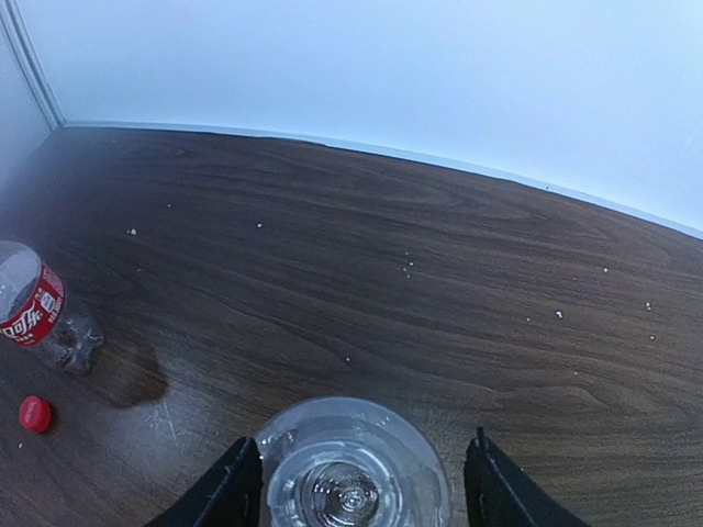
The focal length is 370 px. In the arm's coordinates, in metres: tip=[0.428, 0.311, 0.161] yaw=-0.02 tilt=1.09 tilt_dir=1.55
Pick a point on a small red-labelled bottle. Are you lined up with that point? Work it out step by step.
Small red-labelled bottle: at (44, 310)
Where the gripper would land if lowered vertically: (365, 491)
Offset right in the picture ≈ -0.211 m
Offset up in the picture ≈ 0.079 m
Picture right, in the arm's axes = (cos(yaw), sin(yaw)) = (cos(-0.02), sin(-0.02)) = (1.000, -0.020)
Picture up, in the arm's axes = (-sin(yaw), cos(yaw)) = (0.020, 1.000)
Move = offset right × picture right + offset up × picture up = -0.211 × (1.000, -0.020) + 0.079 × (0.020, 1.000) = (-0.209, 0.083) m
Goal = tip + move = (0.428, 0.311) + (-0.209, 0.083) = (0.219, 0.394) m
Length of the move = √((-0.209)² + 0.083²) = 0.225 m
Lined up (within 0.02 m)? 0.225 ≥ 0.02, so no
